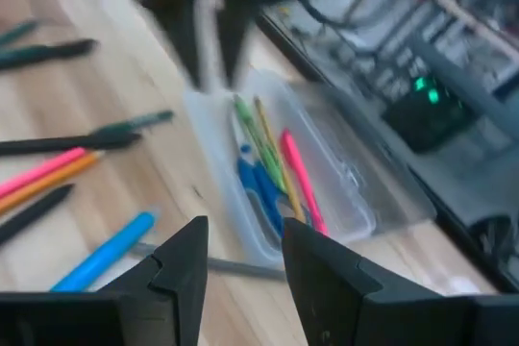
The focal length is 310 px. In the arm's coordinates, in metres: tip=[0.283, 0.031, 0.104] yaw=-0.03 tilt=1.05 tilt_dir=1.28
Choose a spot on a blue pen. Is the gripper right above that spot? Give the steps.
Blue pen: pixel (113, 249)
Going straight down, the gripper lands at: (152, 309)
Gap right in the image ≈ -0.033 m
Gap up in the image ≈ 0.032 m
Image right, in the arm's axes = (cos(yaw), sin(yaw)) = (cos(-0.03), sin(-0.03)) = (1.000, -0.030)
Image up, in the arm's axes = (-sin(yaw), cos(yaw)) = (0.030, 1.000)
Move = gap right × image right + gap up × image up = -0.033 × (1.000, -0.030) + 0.032 × (0.030, 1.000) = (-0.032, 0.033) m
New position = tip + move = (0.283, 0.031) + (-0.032, 0.033) = (0.251, 0.064) m
Distance to move = √((-0.032)² + 0.033²) = 0.046 m
Lined up (within 0.02 m)? 0.046 ≥ 0.02, so no
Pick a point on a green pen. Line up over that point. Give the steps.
Green pen: pixel (265, 150)
Going straight down, the gripper lands at: (152, 309)
Gap right in the image ≈ 0.098 m
Gap up in the image ≈ 0.166 m
Image right, in the arm's axes = (cos(yaw), sin(yaw)) = (cos(-0.03), sin(-0.03)) = (1.000, -0.030)
Image up, in the arm's axes = (-sin(yaw), cos(yaw)) = (0.030, 1.000)
Move = gap right × image right + gap up × image up = 0.098 × (1.000, -0.030) + 0.166 × (0.030, 1.000) = (0.103, 0.163) m
New position = tip + move = (0.283, 0.031) + (0.103, 0.163) = (0.386, 0.194) m
Distance to move = √(0.103² + 0.163²) = 0.193 m
Lined up to begin with (within 0.02 m)? 0.193 ≥ 0.02, so no
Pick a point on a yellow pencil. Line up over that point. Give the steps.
Yellow pencil: pixel (293, 196)
Going straight down, the gripper lands at: (152, 309)
Gap right in the image ≈ 0.124 m
Gap up in the image ≈ 0.114 m
Image right, in the arm's axes = (cos(yaw), sin(yaw)) = (cos(-0.03), sin(-0.03)) = (1.000, -0.030)
Image up, in the arm's axes = (-sin(yaw), cos(yaw)) = (0.030, 1.000)
Move = gap right × image right + gap up × image up = 0.124 × (1.000, -0.030) + 0.114 × (0.030, 1.000) = (0.127, 0.110) m
New position = tip + move = (0.283, 0.031) + (0.127, 0.110) = (0.410, 0.141) m
Distance to move = √(0.127² + 0.110²) = 0.168 m
Lined up to begin with (within 0.02 m)? 0.168 ≥ 0.02, so no
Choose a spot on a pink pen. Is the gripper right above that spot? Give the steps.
Pink pen: pixel (288, 143)
Going straight down, the gripper lands at: (152, 309)
Gap right in the image ≈ 0.129 m
Gap up in the image ≈ 0.184 m
Image right, in the arm's axes = (cos(yaw), sin(yaw)) = (cos(-0.03), sin(-0.03)) = (1.000, -0.030)
Image up, in the arm's axes = (-sin(yaw), cos(yaw)) = (0.030, 1.000)
Move = gap right × image right + gap up × image up = 0.129 × (1.000, -0.030) + 0.184 × (0.030, 1.000) = (0.135, 0.180) m
New position = tip + move = (0.283, 0.031) + (0.135, 0.180) = (0.418, 0.211) m
Distance to move = √(0.135² + 0.180²) = 0.225 m
Lined up (within 0.02 m)? 0.225 ≥ 0.02, so no
